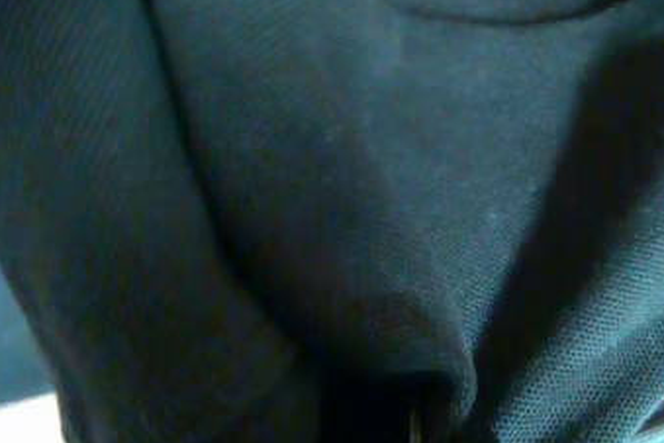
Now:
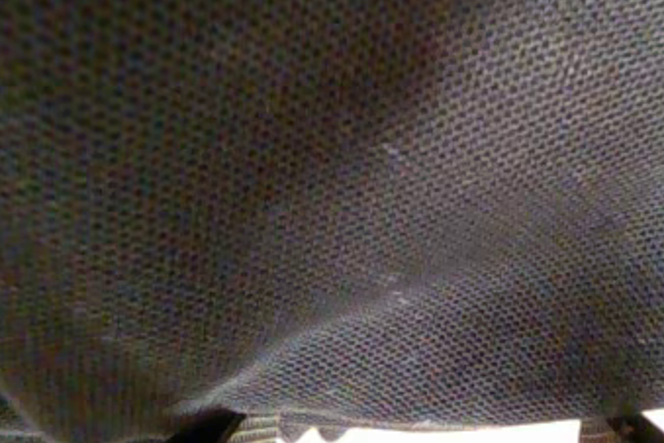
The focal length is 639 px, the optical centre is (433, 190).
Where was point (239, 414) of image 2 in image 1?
on the gripper
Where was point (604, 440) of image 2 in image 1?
on the gripper
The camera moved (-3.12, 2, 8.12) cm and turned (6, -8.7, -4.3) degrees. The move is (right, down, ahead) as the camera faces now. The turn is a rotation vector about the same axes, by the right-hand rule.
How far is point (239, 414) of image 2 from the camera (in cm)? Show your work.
In image 1: it moves with the camera, so can't triangulate
Depth: about 8.0 cm
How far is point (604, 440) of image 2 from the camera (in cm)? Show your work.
In image 1: it moves with the camera, so can't triangulate
Depth: about 8.3 cm
